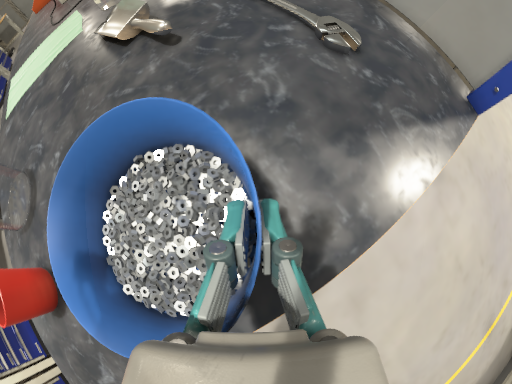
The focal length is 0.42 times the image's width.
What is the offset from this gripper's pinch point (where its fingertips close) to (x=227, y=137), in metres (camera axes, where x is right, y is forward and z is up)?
(-0.013, -0.026, 0.050)

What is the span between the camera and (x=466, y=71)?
17.8 centimetres

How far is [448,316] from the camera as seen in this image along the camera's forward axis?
2.814 ft

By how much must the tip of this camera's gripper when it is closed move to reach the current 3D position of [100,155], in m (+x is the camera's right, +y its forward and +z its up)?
(-0.131, 0.016, 0.053)

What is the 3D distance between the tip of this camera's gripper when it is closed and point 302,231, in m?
0.06

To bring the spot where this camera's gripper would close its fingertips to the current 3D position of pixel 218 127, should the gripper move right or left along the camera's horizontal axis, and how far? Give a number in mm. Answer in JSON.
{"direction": "left", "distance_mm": 18}

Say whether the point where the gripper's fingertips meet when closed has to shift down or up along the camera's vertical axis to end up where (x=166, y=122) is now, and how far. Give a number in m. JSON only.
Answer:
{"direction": "up", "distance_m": 0.074}

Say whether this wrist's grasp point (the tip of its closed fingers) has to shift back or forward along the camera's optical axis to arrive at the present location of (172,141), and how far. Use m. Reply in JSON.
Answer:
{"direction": "forward", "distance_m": 0.043}

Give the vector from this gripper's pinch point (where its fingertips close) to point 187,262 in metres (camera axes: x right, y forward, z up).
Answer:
(-0.053, 0.026, -0.034)

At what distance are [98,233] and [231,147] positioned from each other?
0.538 feet

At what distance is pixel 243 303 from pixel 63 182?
6.53 inches

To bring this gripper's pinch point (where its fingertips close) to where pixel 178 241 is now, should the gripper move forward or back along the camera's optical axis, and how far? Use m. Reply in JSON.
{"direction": "forward", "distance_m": 0.034}

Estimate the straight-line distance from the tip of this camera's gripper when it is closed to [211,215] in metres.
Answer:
0.04

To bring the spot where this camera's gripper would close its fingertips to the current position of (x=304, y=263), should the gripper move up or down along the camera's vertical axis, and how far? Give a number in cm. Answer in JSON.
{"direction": "down", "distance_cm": 3.9}

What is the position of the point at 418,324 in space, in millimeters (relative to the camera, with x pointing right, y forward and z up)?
(973, 872, -794)

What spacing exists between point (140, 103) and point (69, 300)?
154 mm

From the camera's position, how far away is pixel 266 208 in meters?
0.13

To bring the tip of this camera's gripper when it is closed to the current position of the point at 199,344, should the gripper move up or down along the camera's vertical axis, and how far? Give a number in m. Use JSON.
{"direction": "down", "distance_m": 0.020}

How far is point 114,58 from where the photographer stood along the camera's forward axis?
9.04 inches

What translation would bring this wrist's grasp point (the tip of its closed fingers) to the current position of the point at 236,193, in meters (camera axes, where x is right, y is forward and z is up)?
(-0.014, 0.035, 0.021)
